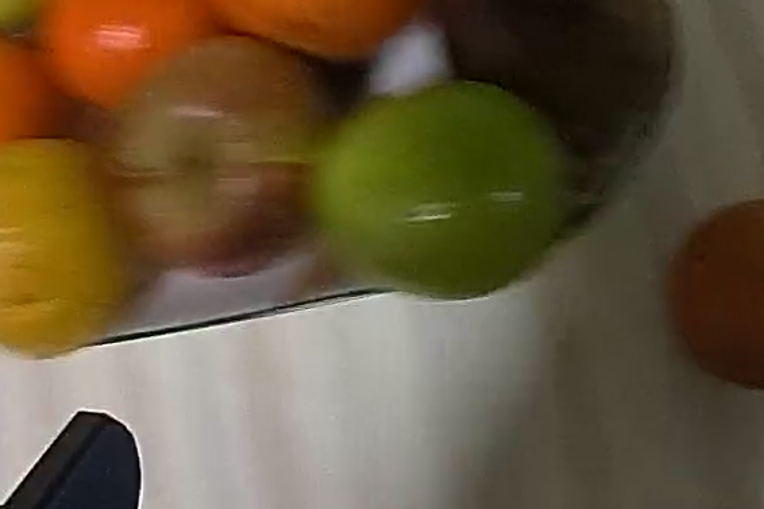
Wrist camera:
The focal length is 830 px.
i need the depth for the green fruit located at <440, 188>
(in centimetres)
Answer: 18.9 centimetres.
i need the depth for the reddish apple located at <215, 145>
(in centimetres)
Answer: 20.0 centimetres.
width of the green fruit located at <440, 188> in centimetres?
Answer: 6.0 centimetres.
